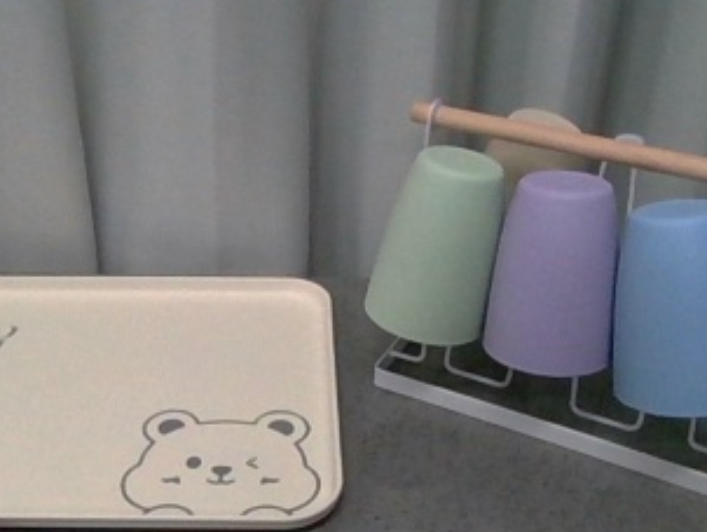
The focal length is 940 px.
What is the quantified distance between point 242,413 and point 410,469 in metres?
0.119

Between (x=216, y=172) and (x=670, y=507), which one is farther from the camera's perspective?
(x=216, y=172)

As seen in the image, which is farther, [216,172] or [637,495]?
[216,172]

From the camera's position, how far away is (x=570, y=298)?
1.807 ft

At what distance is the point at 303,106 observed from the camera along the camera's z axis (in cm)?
72.0

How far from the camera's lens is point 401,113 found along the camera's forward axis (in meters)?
0.728

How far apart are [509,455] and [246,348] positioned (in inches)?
8.24

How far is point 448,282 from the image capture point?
579 mm

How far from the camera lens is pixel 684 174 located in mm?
567

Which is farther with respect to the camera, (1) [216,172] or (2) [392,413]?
(1) [216,172]

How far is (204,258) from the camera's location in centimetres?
76.8

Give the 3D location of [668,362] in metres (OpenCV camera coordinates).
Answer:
(0.174, 0.054, 0.529)

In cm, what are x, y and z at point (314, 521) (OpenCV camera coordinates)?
(-2.2, 14.4, 52.1)

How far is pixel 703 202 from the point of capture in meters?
0.540

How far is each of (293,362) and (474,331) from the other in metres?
0.142

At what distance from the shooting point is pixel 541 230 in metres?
0.548

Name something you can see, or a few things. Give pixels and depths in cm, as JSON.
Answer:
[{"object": "cup stand", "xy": [546, 420], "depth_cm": 60.7}]

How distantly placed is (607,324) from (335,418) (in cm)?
17.8
